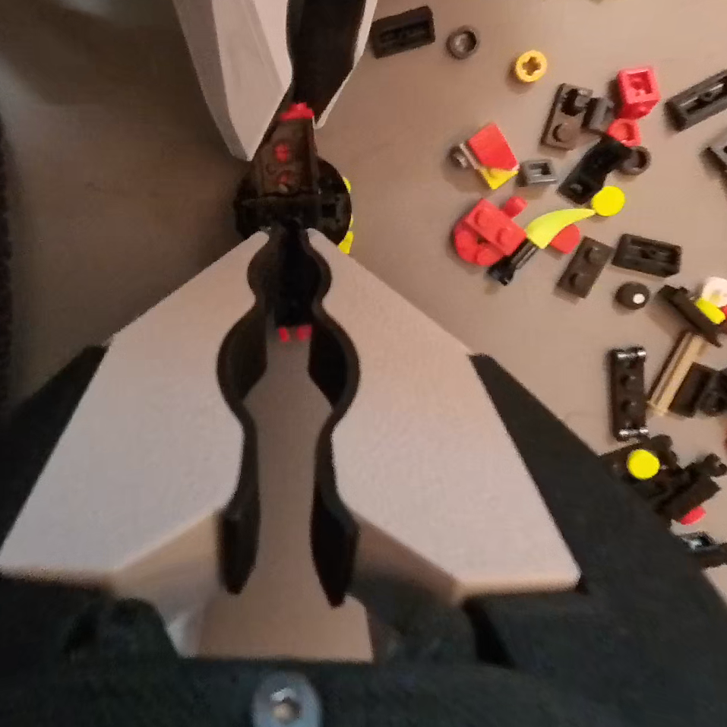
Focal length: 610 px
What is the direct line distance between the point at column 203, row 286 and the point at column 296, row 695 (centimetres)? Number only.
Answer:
7
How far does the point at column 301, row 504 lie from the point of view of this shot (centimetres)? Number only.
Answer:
20
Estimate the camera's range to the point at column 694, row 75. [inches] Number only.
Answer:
6
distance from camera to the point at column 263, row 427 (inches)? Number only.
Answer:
8
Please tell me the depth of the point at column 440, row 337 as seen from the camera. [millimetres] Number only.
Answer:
101
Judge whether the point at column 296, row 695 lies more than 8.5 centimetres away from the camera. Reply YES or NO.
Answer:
NO
